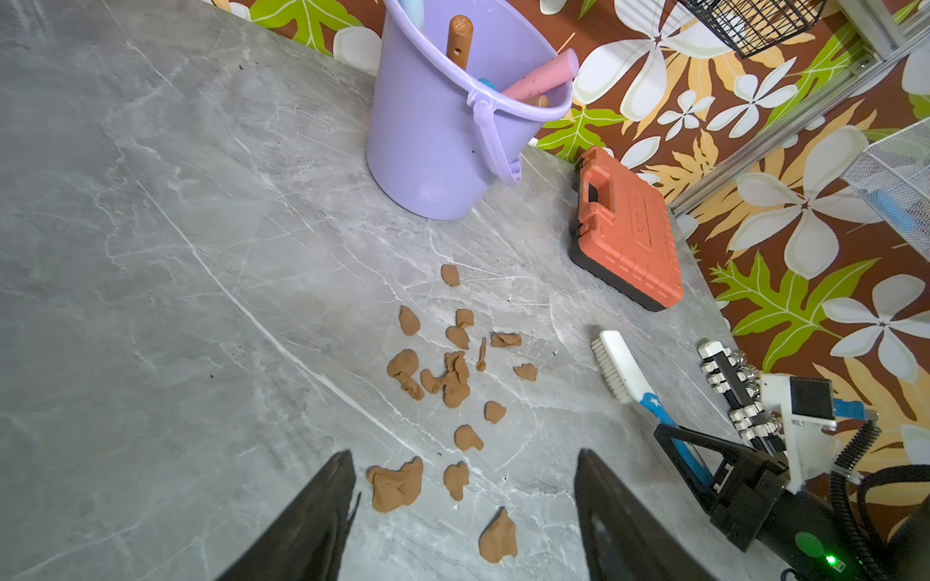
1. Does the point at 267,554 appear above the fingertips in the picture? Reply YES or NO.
NO
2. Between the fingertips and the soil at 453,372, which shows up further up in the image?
the soil at 453,372
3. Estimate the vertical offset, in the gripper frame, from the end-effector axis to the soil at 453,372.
down 129 millimeters
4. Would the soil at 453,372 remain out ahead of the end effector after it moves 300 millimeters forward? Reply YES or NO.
NO
